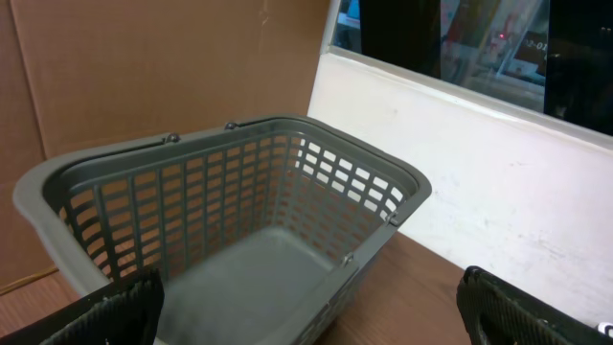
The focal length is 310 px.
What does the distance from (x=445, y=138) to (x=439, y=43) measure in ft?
0.673

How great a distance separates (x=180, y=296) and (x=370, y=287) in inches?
13.99

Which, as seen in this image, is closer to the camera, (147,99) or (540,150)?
(147,99)

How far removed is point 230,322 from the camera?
1.565 feet

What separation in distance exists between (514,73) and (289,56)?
46.4 centimetres

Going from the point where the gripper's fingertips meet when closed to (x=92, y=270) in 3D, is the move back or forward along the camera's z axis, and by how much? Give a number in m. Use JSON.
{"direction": "forward", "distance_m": 0.127}

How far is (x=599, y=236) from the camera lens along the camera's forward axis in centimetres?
57.0

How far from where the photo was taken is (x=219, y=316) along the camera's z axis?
481 mm

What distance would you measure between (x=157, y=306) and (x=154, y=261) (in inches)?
16.22

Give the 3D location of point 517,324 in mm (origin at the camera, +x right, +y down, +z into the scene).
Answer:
(46, 34, 68)

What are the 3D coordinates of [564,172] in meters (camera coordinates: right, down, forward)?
(0.478, 0.000, 0.575)

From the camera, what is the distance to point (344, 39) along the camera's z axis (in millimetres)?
793

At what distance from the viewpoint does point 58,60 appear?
15.11 inches

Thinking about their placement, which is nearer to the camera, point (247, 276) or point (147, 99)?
point (147, 99)

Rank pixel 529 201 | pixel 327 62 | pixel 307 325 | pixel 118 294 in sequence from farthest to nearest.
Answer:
pixel 327 62
pixel 529 201
pixel 307 325
pixel 118 294

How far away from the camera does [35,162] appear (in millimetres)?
414

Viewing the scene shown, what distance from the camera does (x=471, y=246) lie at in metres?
0.715

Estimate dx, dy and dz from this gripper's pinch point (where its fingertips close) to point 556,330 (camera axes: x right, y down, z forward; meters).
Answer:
(0.048, -0.004, -0.037)

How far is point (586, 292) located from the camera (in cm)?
60.7

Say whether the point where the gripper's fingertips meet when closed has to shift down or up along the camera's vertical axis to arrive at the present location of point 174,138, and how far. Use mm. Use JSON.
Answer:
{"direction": "up", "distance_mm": 78}

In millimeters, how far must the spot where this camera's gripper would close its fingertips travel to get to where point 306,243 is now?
556

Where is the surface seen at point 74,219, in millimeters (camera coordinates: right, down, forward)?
(-246, 49, 323)

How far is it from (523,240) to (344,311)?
41.0 centimetres

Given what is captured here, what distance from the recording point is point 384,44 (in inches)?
28.98

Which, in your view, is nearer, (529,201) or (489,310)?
(489,310)

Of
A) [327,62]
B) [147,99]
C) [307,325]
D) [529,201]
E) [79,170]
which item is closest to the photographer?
[307,325]

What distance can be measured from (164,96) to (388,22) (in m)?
0.519
